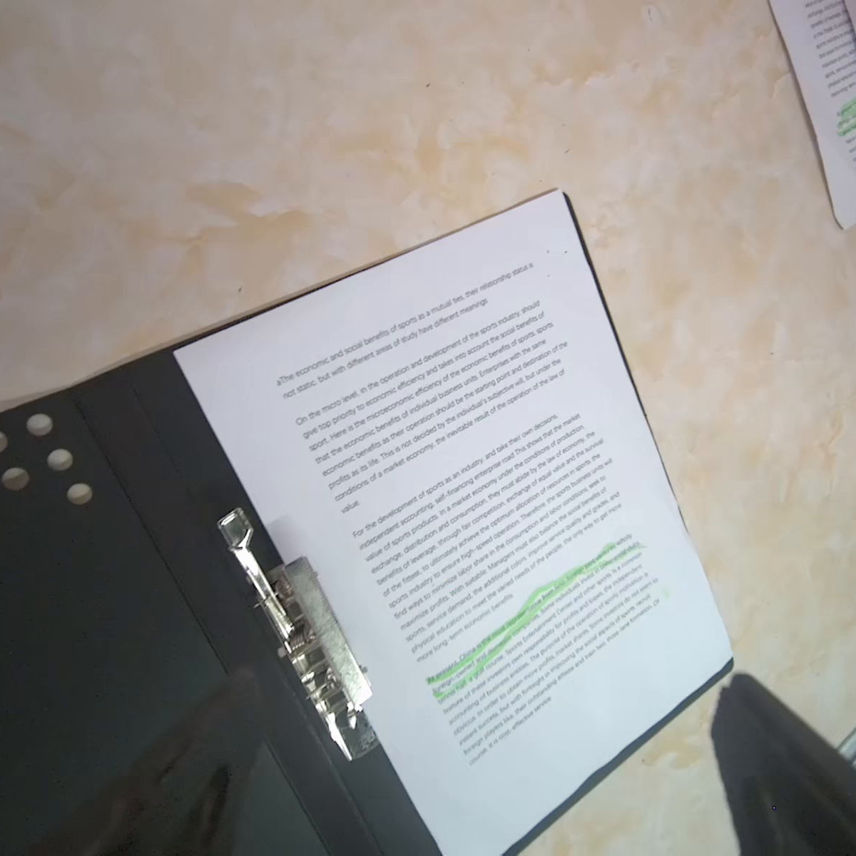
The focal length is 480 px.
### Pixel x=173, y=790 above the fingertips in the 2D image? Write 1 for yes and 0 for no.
0.

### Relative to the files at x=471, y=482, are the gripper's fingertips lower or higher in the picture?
Lower.

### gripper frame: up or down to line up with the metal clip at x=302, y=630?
Down.

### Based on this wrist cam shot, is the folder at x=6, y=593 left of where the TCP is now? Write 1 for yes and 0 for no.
1

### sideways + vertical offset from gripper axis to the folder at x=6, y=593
19.0 centimeters to the left, 5.3 centimeters down.

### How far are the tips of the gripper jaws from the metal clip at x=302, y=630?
16.2 centimeters.

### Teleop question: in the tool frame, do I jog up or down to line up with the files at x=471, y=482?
Down.

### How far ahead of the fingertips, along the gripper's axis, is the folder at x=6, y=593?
8.4 centimeters.

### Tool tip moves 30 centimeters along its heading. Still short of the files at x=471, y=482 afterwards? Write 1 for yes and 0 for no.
0

